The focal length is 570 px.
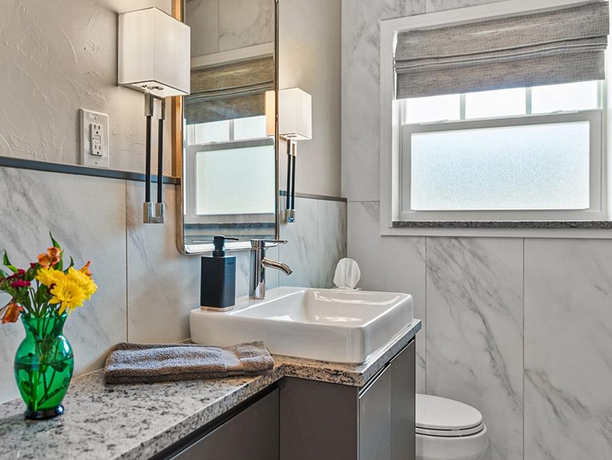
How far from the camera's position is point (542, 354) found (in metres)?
2.61

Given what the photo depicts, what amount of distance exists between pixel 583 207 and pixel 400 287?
2.82 feet

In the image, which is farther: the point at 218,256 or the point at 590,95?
the point at 590,95

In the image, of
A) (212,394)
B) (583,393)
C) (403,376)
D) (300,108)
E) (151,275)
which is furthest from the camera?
(583,393)

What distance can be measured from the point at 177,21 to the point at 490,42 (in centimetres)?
175

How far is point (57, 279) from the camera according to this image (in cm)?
90

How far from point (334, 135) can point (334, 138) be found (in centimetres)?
2

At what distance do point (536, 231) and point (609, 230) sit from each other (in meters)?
0.27

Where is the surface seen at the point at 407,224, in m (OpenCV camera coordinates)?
(0.48, -0.03, 2.82)

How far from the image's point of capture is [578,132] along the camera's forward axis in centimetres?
261

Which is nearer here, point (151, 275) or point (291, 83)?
point (151, 275)

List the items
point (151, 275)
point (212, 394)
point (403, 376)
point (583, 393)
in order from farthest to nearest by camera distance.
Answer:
point (583, 393)
point (403, 376)
point (151, 275)
point (212, 394)

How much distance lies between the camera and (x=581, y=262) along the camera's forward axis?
8.36 ft

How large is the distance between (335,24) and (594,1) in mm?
1108

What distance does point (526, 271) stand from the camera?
8.61 ft

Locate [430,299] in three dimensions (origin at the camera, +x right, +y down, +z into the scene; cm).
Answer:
(58, 33, 277)

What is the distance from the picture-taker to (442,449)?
2185 millimetres

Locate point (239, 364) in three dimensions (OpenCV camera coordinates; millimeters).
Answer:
(-149, 295, 1247)

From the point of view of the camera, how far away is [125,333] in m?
1.36

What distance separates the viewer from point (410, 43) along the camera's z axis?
282cm

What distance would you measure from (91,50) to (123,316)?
629 mm

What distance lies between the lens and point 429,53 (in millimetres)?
2778

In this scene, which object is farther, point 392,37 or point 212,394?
point 392,37
